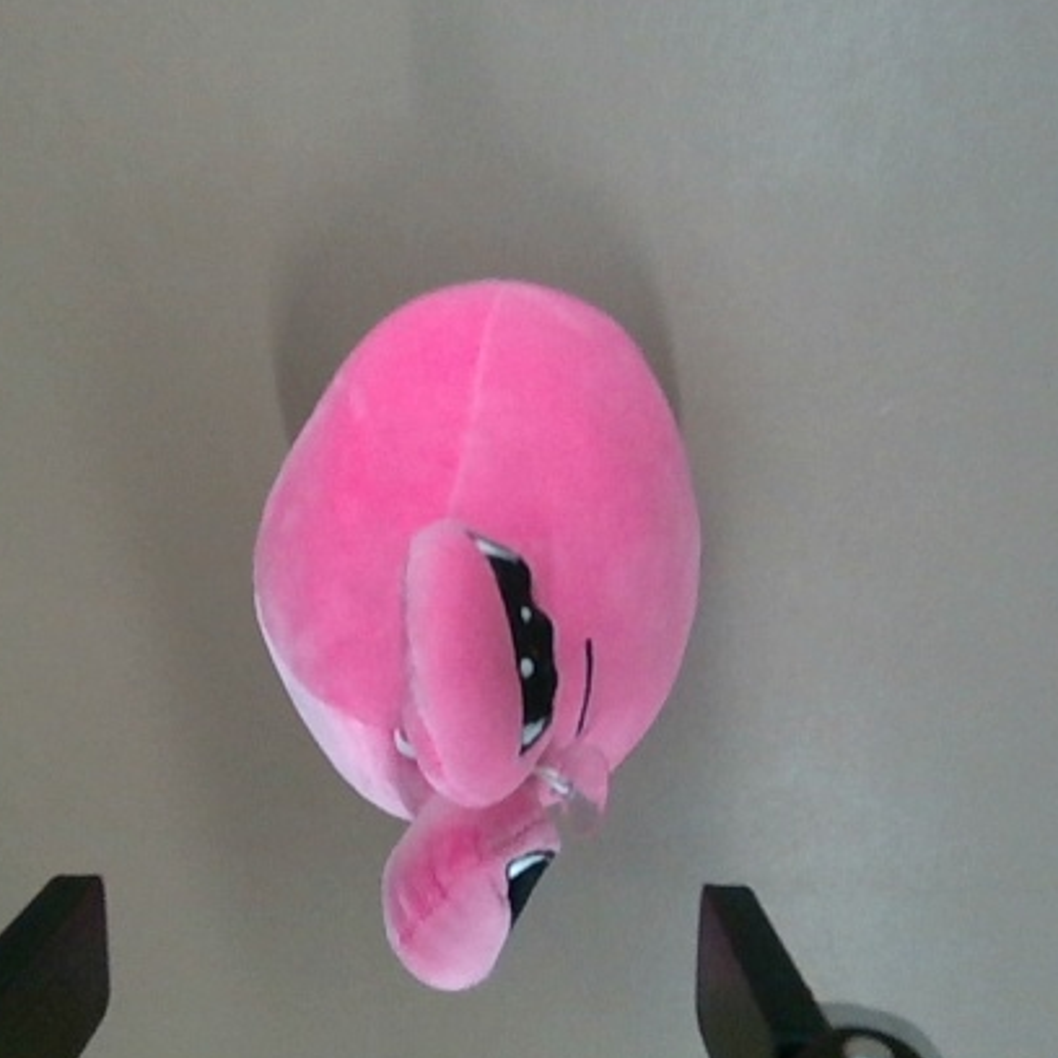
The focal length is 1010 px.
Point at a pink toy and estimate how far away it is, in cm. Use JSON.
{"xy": [478, 540], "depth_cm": 23.4}
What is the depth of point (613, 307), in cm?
35.7
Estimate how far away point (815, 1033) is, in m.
0.11
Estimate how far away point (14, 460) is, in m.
0.44
